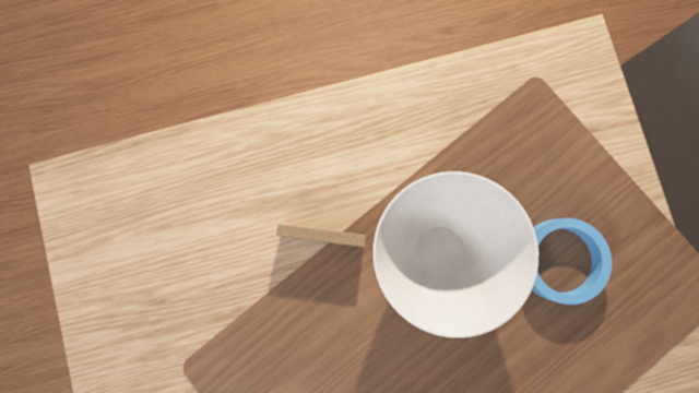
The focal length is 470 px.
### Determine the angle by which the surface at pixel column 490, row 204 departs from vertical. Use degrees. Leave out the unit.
30

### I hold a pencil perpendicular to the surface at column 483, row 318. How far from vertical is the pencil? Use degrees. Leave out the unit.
61

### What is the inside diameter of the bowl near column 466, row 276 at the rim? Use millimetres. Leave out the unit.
162

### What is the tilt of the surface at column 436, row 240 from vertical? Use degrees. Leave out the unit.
90

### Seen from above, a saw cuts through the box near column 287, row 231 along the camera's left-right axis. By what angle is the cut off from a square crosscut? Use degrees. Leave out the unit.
79

